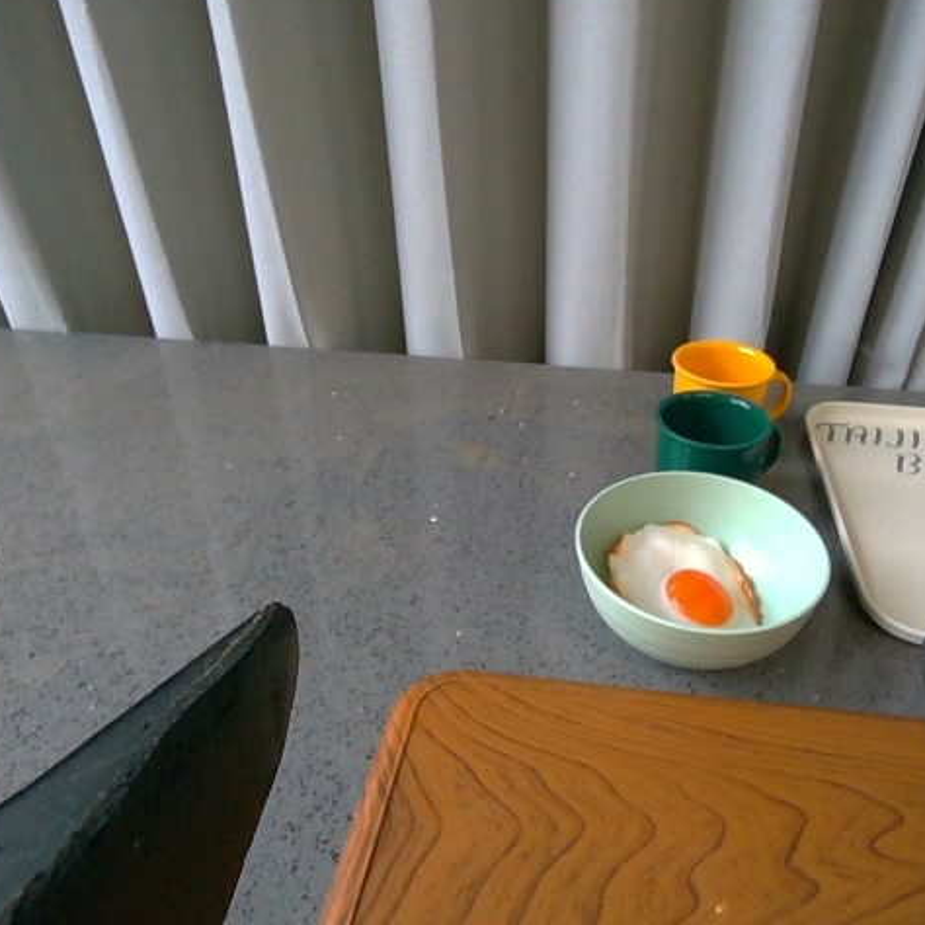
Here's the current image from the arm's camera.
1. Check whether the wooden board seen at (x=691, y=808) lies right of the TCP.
yep
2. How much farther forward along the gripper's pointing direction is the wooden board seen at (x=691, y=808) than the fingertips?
0.13 m
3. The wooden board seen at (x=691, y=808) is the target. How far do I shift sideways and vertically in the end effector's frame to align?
right by 0.06 m, down by 0.21 m
